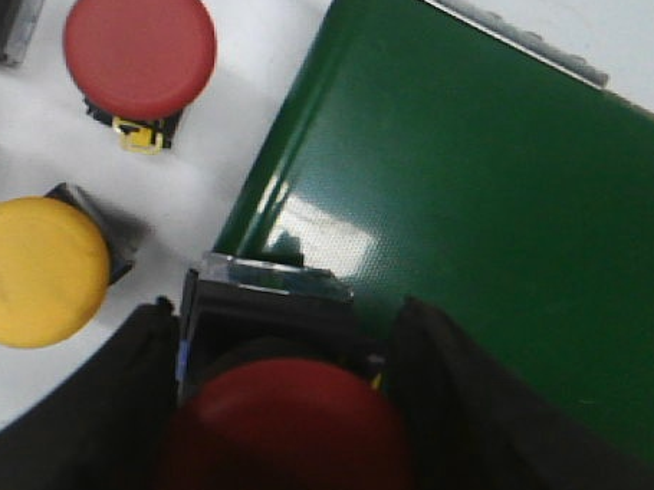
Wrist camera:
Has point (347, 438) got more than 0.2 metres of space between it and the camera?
no

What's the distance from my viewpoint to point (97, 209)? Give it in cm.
24.4 centimetres, roughly.

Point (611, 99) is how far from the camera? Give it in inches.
Approximately 8.0 inches.

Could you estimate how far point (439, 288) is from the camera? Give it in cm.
I'd say 19.8 centimetres.

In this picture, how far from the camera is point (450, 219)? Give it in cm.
Roughly 19.7 centimetres from the viewpoint.

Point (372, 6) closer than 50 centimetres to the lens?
yes

